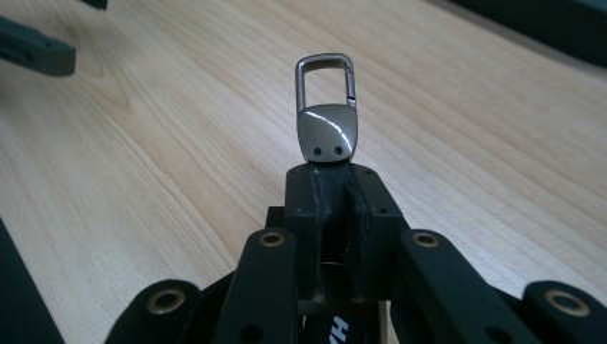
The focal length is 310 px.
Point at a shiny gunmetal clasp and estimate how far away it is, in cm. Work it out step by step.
Position in the image: (327, 121)
Edge pixels: (325, 53), (328, 161)
Apparent span = √((328 - 325)² + (161 - 53)²) = 108 px
True span ≈ 3.4 cm
Depth = focal length × true span / apparent span = 310 × 3.4 / 108 = 9.8 cm
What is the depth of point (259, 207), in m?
0.168
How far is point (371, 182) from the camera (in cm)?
8.8
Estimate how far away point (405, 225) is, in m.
0.078
